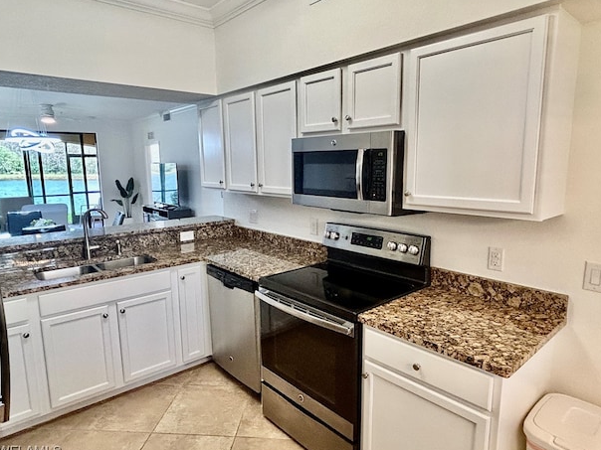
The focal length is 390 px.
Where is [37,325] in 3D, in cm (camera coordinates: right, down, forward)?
(-147, 56, 216)

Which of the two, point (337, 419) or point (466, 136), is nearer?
point (466, 136)

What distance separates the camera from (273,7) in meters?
2.42

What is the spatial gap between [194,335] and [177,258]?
588 mm

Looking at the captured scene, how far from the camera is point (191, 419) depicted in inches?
93.1

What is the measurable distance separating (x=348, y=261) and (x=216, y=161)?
4.72ft

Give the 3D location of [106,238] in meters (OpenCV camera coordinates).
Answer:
(-1.43, 0.10, 2.87)

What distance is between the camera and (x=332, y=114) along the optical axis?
2085 mm

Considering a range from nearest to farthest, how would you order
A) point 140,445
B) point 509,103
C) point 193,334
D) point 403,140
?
1. point 509,103
2. point 403,140
3. point 140,445
4. point 193,334

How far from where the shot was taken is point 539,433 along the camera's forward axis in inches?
54.8

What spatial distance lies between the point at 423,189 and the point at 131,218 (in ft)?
25.5

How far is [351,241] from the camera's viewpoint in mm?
2339

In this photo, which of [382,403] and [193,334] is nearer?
[382,403]

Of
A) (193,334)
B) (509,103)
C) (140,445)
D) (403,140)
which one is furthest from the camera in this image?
(193,334)

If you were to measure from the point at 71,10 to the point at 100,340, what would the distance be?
2010 mm

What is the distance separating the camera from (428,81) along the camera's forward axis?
1.64 meters

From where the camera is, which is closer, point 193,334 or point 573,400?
point 573,400

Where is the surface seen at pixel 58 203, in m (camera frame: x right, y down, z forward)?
(-4.89, -0.44, 7.83)

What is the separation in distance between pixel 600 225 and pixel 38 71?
9.71ft

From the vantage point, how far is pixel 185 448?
213 centimetres

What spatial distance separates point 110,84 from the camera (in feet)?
8.45

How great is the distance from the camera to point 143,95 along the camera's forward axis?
2937 millimetres

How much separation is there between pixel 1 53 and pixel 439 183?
2.43 m
